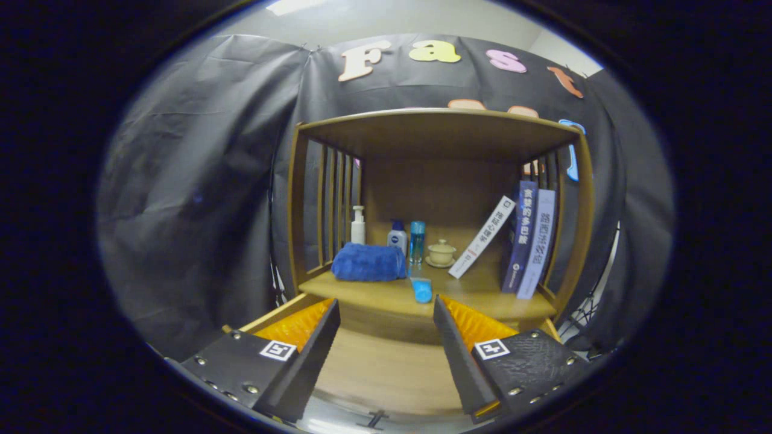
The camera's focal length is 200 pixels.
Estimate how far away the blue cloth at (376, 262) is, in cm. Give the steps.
Real size ~ 16.1 cm
Edge pixels: (334, 260), (405, 264)
Size in pixels = sqrt((405 - 334)**2 + (264 - 260)**2) = 71 px
Distance from the camera = focal length * real size / size in pixels = 200 * 16.1 / 71 = 45.4 cm
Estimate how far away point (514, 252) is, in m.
0.34
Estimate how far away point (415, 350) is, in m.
0.31
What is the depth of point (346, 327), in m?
0.38
